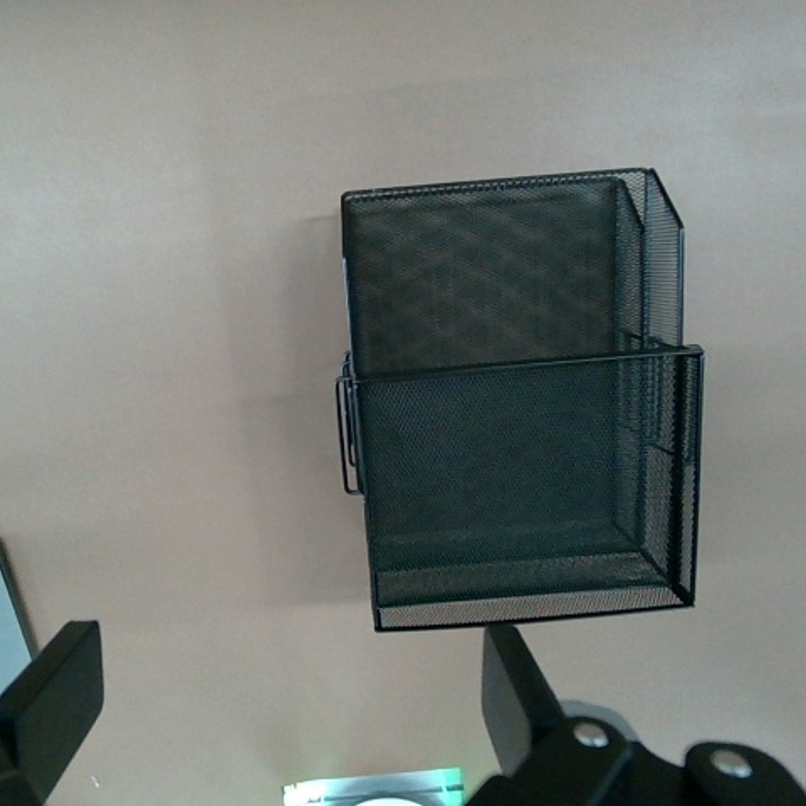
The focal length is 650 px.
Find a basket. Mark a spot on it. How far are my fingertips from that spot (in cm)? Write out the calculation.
Where the fingertips would meet: at (298, 642), depth ≈ 16.4 cm
Basket: at (544, 403), depth ≈ 60.9 cm
Forward = object depth − fingertip depth = 60.9 − 16.4 = 44.5 cm
Right of the fingertips ≈ 20.2 cm
Down from the fingertips ≈ -6.2 cm
Straight-line distance = √(forward² + right² + down²) = √(44.5² + 20.2² + (-6.2)²) = 49.3 cm
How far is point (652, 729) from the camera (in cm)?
69.2
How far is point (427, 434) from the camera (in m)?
0.62
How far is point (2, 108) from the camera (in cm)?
56.0
